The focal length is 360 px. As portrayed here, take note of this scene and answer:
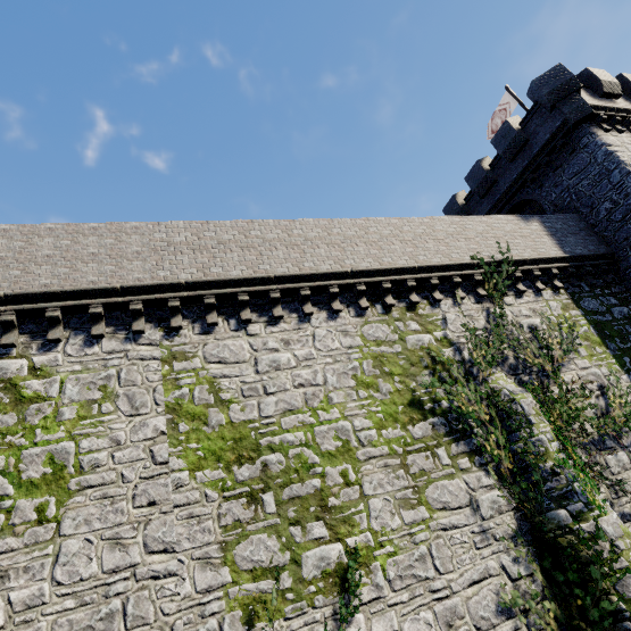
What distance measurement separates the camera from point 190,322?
411 inches

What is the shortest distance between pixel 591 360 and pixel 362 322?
29.1ft

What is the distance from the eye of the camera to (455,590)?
8.46m

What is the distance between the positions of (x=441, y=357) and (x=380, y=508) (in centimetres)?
505

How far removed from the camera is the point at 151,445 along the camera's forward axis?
8.43 m

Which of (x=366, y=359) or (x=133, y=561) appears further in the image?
(x=366, y=359)

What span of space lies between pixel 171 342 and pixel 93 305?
2243 mm

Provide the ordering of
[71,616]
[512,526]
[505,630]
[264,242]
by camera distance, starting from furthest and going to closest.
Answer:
[264,242] → [512,526] → [505,630] → [71,616]

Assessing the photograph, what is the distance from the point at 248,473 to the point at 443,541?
5.13 metres

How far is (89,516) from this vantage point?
24.2 ft

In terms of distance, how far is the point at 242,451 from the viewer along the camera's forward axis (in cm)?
888

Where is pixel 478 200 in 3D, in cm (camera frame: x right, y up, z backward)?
(1008, 712, -2346)

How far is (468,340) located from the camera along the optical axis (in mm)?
12812

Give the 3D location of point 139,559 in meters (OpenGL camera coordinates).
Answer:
(-3.66, -5.07, -7.20)

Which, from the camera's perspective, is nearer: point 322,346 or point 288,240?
point 322,346

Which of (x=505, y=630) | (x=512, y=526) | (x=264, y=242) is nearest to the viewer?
(x=505, y=630)

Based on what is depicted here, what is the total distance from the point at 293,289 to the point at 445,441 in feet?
20.9

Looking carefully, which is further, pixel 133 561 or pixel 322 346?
pixel 322 346

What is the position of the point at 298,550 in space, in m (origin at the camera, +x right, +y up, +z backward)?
(-0.40, -5.33, -8.05)

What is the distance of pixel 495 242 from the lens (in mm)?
15412

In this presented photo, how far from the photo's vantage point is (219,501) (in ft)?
26.8

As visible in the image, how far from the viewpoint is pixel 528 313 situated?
14332 millimetres

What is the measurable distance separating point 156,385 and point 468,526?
8831 mm
